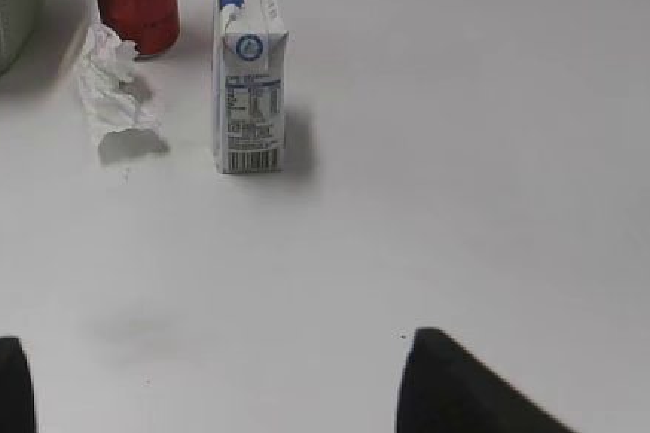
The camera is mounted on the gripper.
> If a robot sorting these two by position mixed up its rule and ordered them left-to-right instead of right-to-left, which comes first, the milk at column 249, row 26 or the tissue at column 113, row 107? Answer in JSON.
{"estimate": "the tissue"}
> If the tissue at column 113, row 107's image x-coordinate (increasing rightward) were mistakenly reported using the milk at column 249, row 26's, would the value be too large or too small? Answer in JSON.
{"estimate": "too large"}
